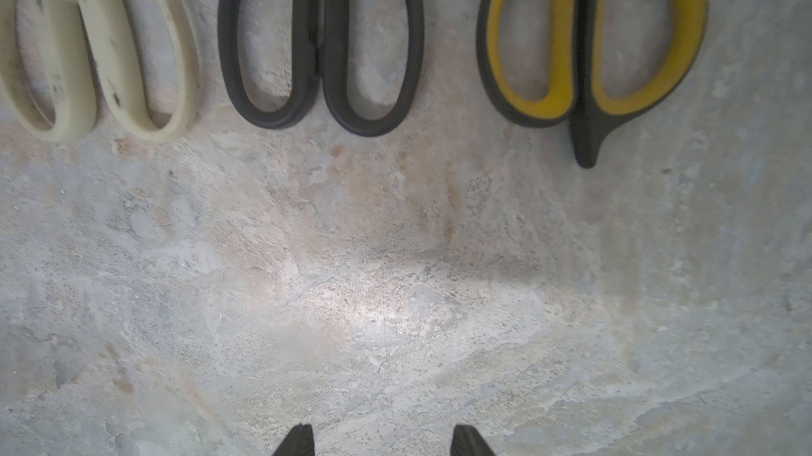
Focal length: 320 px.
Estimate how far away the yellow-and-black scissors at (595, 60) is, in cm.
10.1
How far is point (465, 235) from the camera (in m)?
0.13
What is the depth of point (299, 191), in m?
0.14
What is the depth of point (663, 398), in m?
0.15
